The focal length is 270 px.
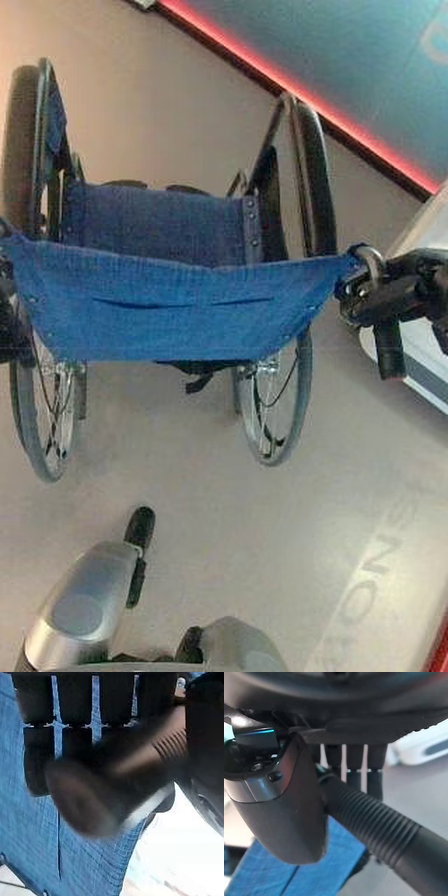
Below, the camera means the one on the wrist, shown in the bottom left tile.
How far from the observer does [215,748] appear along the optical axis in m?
0.08

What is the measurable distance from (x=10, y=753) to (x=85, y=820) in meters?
0.31

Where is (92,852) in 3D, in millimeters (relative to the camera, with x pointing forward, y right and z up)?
(340, -24, -83)

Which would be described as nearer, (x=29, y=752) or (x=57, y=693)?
(x=57, y=693)

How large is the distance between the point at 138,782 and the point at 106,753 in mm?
15

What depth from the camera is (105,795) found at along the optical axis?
0.09 metres

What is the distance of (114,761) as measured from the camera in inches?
3.60

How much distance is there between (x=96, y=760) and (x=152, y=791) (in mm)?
23

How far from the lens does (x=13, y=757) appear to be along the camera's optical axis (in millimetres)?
368

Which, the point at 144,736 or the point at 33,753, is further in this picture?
the point at 33,753

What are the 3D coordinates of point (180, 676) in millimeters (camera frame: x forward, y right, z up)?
(113, 29, 46)

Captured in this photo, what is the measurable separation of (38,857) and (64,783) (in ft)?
1.27

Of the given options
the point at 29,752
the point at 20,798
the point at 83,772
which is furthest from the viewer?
the point at 20,798

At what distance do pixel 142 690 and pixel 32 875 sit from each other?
0.46 metres

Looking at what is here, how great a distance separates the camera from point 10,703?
327 millimetres

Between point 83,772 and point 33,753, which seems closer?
point 83,772

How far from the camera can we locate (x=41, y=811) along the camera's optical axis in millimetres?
373

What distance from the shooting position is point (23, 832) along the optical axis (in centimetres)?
43.9

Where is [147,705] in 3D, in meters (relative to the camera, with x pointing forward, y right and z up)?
(0.111, 0.015, 0.033)

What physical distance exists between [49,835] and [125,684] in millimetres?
324

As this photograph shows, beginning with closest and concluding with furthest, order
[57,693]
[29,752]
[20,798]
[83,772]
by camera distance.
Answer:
[83,772]
[57,693]
[29,752]
[20,798]

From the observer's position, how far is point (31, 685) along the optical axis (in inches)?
4.39

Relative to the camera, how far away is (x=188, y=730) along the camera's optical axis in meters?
0.08
